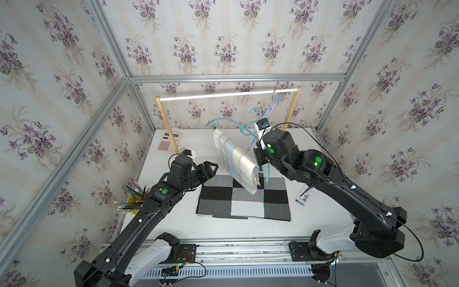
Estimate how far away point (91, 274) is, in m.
0.373
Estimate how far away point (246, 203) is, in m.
0.885
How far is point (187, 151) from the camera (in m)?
0.693
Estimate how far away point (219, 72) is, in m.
0.976
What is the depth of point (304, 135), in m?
0.538
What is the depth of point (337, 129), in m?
1.079
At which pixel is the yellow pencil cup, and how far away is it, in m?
(133, 196), 0.802 m
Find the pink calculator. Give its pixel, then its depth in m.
(165, 144), 1.117 m
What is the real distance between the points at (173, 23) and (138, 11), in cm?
14.4
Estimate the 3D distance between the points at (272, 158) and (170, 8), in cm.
77.4
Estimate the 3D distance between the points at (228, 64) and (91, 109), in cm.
67.6
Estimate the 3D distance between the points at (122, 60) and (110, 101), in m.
0.231
